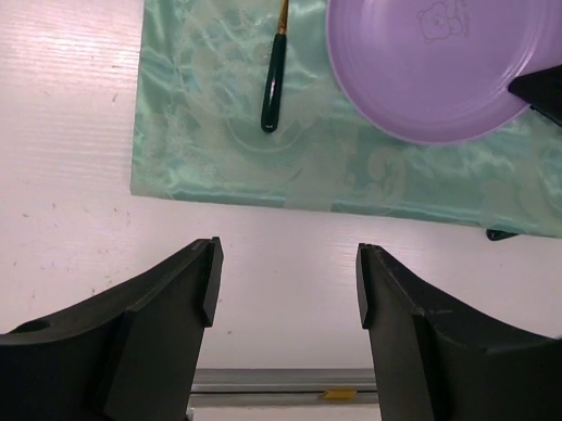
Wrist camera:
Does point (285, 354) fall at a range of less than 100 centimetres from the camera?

yes

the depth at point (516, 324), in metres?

0.49

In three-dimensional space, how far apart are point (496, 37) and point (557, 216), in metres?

0.20

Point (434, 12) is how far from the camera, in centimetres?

36

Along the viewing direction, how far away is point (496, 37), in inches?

15

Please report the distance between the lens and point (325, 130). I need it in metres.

0.39

